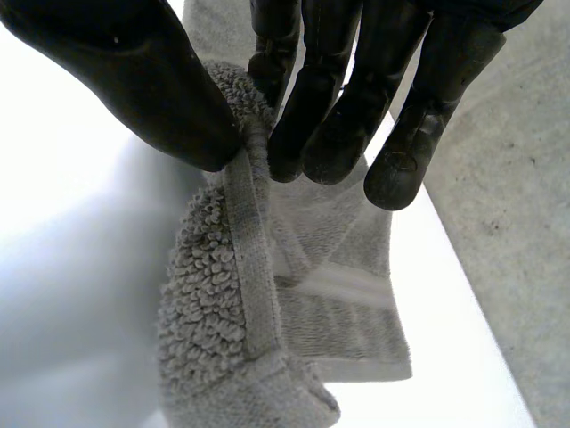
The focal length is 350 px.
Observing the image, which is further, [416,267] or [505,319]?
[505,319]

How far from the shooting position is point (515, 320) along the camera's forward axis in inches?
21.95

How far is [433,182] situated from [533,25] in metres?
0.283

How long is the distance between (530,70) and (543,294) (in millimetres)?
349

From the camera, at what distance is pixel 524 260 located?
0.551 metres

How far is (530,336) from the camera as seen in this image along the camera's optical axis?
0.545m

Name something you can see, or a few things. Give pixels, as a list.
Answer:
- towel [223,322]

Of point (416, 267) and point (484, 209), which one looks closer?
point (416, 267)

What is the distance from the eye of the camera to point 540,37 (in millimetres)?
538

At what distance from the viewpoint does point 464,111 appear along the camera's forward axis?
611 millimetres

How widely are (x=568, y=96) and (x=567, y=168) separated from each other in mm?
106

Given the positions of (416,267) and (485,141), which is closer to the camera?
(416,267)

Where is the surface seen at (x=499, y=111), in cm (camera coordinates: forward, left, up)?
(57.5, -35.9, 16.4)

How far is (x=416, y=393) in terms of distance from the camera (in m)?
0.353

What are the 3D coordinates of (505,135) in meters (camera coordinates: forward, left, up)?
(0.569, -0.366, 0.124)

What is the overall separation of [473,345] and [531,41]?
478 mm

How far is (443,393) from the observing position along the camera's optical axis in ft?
1.280

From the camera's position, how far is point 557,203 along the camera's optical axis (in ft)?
1.718
